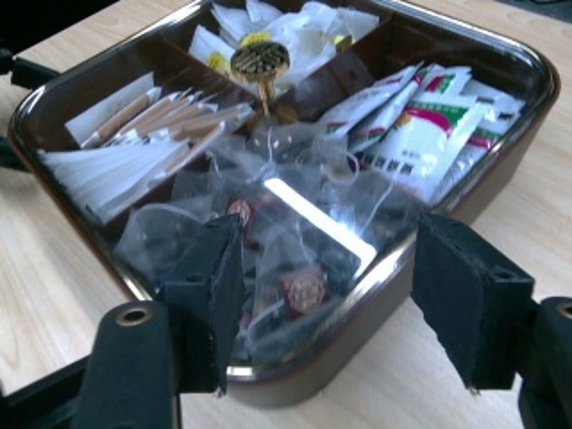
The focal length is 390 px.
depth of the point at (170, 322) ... 7.2 centimeters
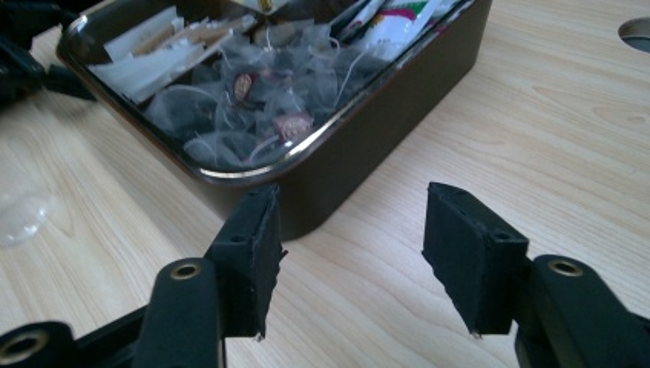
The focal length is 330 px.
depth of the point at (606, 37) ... 26.1 centimeters
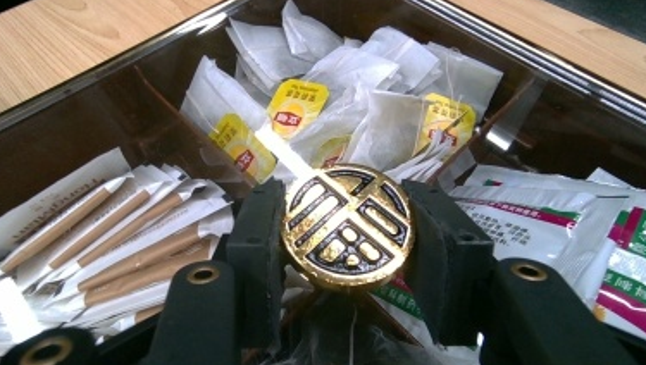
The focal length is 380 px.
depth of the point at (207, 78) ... 16.7 centimeters
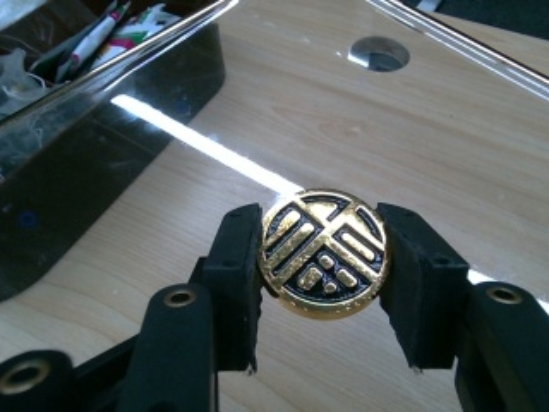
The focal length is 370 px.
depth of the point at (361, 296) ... 8.3 centimeters
